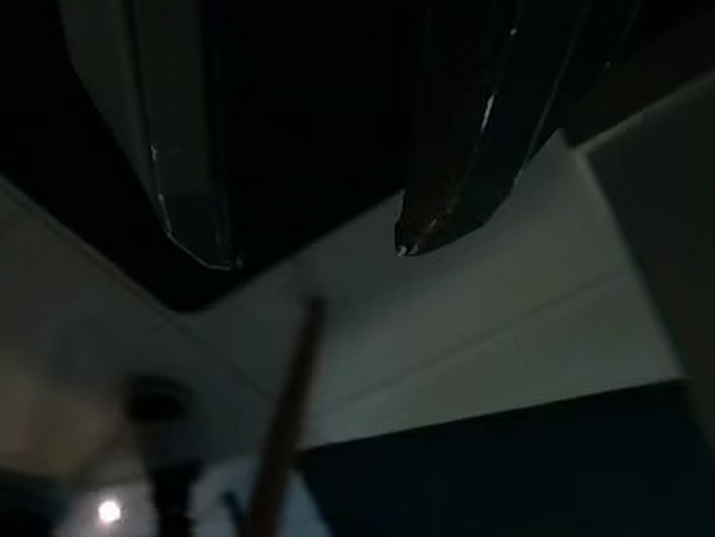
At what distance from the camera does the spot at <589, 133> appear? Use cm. It's roughly 97.9 cm from the lens.
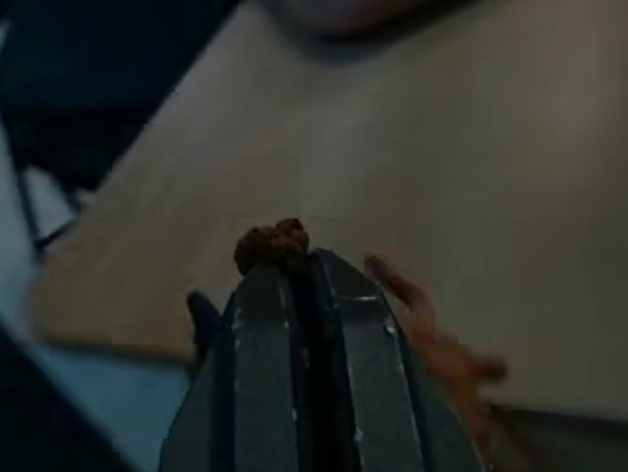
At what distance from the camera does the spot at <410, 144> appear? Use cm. It's roughly 40.1 cm from the lens.
